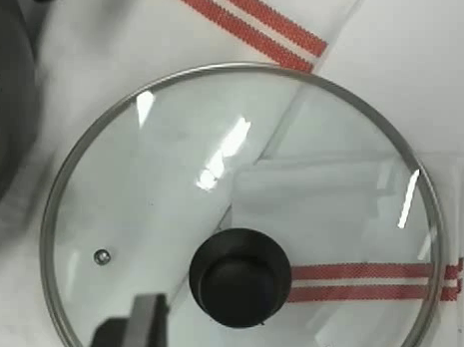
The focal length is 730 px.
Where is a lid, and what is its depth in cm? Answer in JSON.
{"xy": [240, 277], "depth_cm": 40.6}
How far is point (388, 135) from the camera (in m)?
0.436
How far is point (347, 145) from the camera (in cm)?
44.1
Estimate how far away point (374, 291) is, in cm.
46.7
